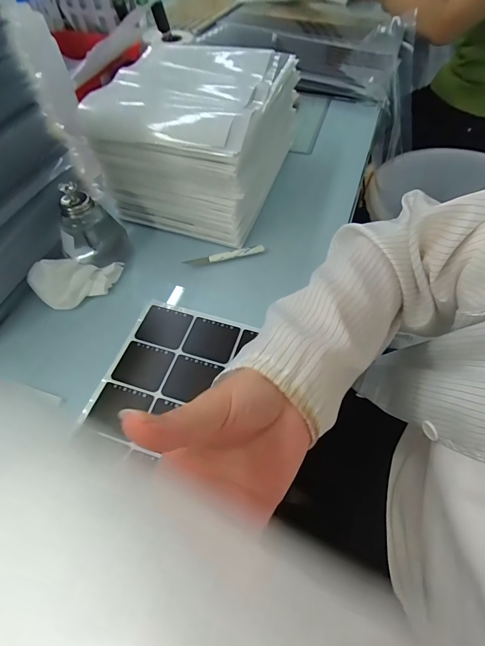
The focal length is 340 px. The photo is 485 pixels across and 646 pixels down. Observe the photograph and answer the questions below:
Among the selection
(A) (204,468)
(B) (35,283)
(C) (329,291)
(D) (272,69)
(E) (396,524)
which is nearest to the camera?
(A) (204,468)

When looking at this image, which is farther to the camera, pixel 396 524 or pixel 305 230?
pixel 305 230

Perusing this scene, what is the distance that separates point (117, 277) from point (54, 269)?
0.234 ft

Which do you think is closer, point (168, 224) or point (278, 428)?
point (278, 428)

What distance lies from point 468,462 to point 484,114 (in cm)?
104.9

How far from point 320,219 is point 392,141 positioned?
0.875 feet

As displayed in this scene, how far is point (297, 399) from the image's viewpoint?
20.6 centimetres

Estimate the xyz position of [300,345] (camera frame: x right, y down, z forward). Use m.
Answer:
(0.038, 0.015, 0.223)

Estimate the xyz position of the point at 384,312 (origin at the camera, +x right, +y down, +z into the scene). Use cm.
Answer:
(11.6, -0.9, 27.5)

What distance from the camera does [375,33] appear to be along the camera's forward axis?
0.656 metres

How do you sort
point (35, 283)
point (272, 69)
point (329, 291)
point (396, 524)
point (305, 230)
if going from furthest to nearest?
point (305, 230), point (272, 69), point (35, 283), point (396, 524), point (329, 291)

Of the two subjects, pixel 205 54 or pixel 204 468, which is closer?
pixel 204 468

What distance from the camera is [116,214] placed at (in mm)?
497

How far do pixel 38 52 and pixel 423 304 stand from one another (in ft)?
1.681

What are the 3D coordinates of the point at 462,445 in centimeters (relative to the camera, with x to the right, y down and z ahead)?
(16.8, 9.4, 25.7)

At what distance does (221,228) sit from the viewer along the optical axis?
1.470 feet

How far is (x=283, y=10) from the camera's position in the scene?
1073mm

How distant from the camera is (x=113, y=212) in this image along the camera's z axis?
0.500 metres

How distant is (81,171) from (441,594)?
0.613 metres

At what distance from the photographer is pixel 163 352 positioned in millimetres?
377

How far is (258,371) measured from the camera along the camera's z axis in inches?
8.26

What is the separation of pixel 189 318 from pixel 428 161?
92.7 centimetres

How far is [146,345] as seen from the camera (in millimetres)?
382
